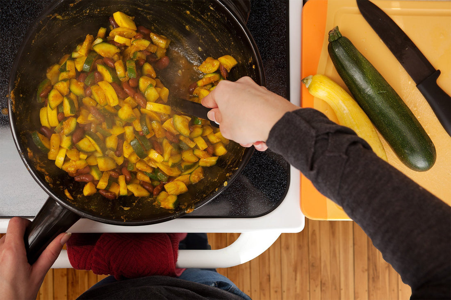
The span of the whole dark green zucchini near x=381, y=104 from edge to edge is 48 millimeters.
The true length of the whole dark green zucchini near x=381, y=104, not its pixel size, is 229 millimeters.
The true width of the frying pan handle near x=47, y=227 is 33 millimeters.
Looking at the whole dark green zucchini near x=381, y=104 and the frying pan handle near x=47, y=227, the one further back is the whole dark green zucchini.
